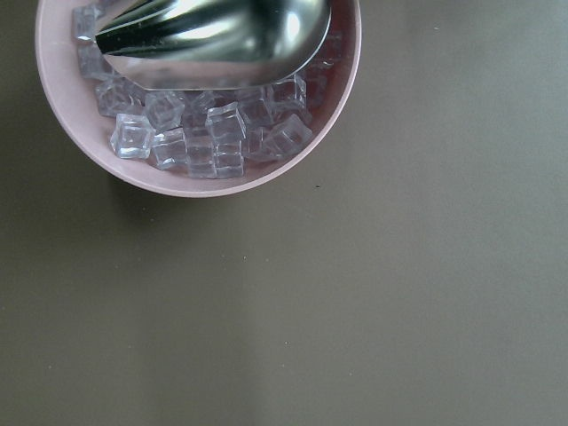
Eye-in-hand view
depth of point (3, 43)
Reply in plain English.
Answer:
Depth: 349 millimeters.
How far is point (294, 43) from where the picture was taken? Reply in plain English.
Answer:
Looks like 241 millimeters.
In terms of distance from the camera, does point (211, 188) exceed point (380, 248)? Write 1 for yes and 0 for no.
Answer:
0
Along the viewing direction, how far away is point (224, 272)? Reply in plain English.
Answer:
Around 345 millimeters.
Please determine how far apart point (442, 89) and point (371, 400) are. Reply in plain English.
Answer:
That's roughly 266 millimeters.
